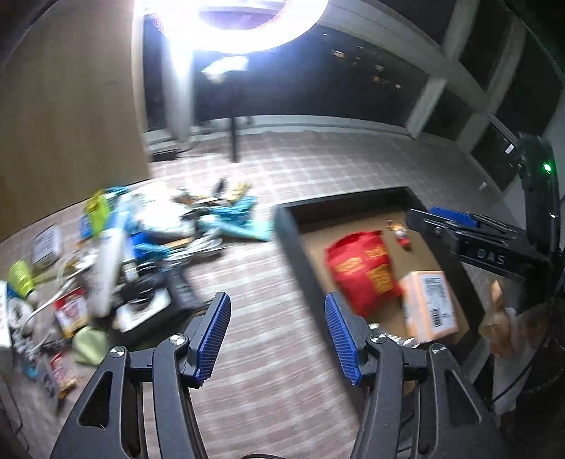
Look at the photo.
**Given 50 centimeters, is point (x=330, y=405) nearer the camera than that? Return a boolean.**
True

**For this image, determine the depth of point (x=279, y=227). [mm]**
316 millimeters

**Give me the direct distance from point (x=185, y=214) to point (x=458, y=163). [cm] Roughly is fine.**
123 centimeters

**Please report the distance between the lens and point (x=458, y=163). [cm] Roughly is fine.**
79 centimeters

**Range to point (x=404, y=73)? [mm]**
498 millimeters

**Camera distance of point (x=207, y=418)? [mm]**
178 millimeters

